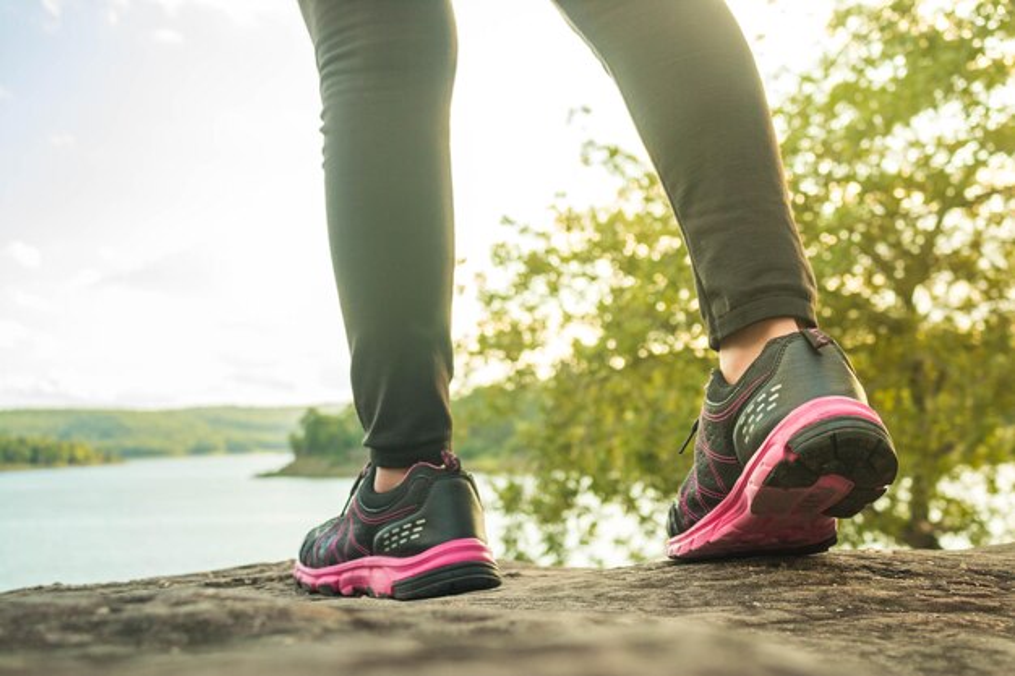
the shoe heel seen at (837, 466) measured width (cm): 7
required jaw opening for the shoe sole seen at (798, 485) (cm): 9
